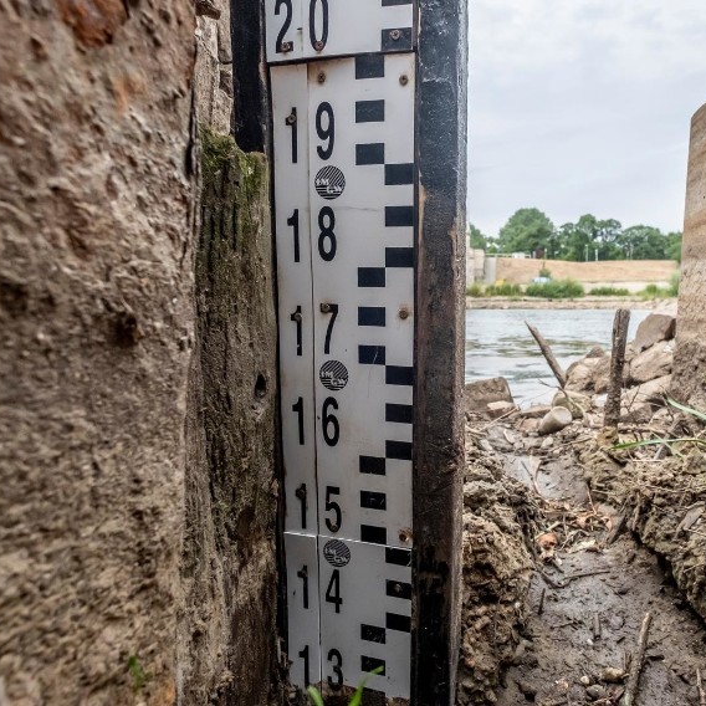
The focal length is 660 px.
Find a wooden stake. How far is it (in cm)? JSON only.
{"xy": [617, 369], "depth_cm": 207.6}
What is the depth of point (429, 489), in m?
1.01
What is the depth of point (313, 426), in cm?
102.9
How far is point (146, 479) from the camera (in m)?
0.70
